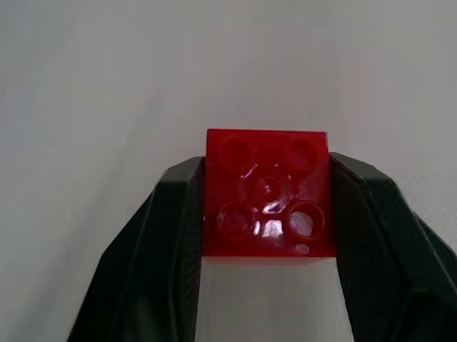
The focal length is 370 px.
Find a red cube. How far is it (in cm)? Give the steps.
Location: (269, 194)
Edges: (268, 257), (270, 131)
Span in the image = √((270 − 268)² + (257 − 131)²) = 126 px
True span ≈ 3.0 cm
Distance = focal length × true span / span in the image = 370 × 3.0 / 126 = 8.8 cm
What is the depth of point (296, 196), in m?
0.09
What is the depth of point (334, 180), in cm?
8.8
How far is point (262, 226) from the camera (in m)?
0.09
